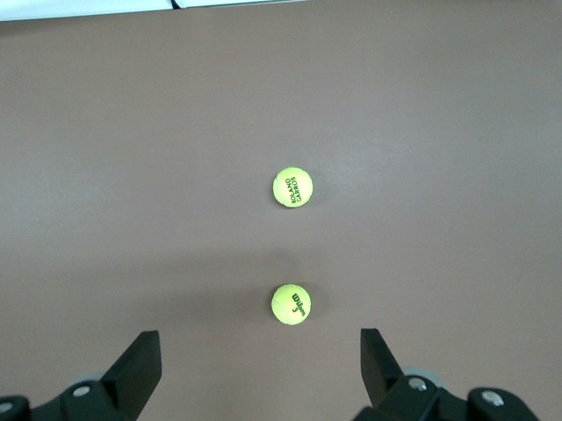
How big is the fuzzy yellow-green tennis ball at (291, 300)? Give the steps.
Actual span ≈ 6.6 cm
Endpoints: (291, 284), (291, 324)
Apparent span = 324 - 284 = 40 px
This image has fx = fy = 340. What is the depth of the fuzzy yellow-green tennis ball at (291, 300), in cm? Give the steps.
Distance = focal length * actual span / apparent span = 340 * 6.6 / 40 = 56.1 cm
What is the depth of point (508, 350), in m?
0.621
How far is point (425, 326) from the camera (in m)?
0.622
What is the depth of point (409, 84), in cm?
60.8
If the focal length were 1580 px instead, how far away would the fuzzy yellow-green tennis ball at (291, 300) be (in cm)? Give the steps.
Distance = focal length * actual span / apparent span = 1580 * 6.6 / 40 = 260.7 cm
